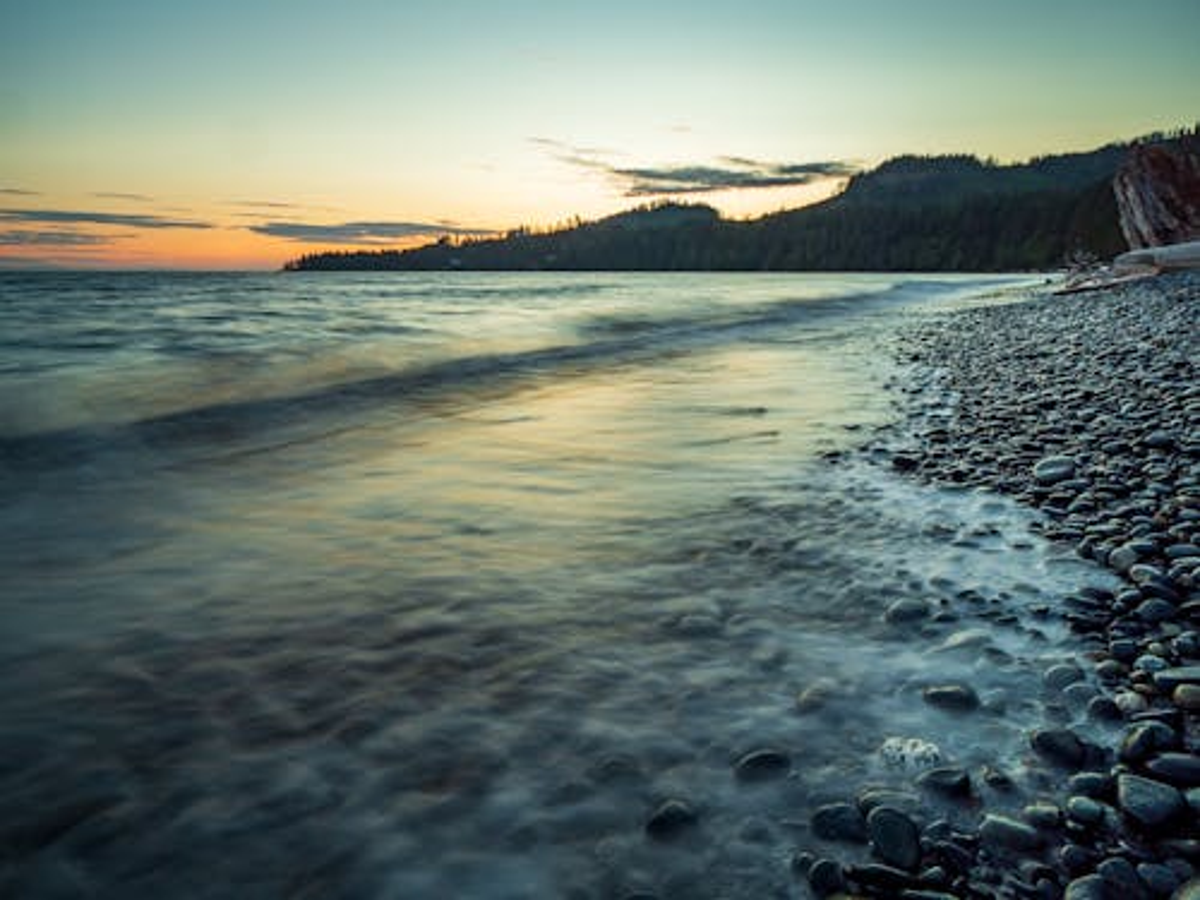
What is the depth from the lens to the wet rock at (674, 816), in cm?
204.5
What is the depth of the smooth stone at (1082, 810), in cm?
192.4
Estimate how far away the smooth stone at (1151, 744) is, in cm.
215.2
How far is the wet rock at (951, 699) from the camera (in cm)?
253.9
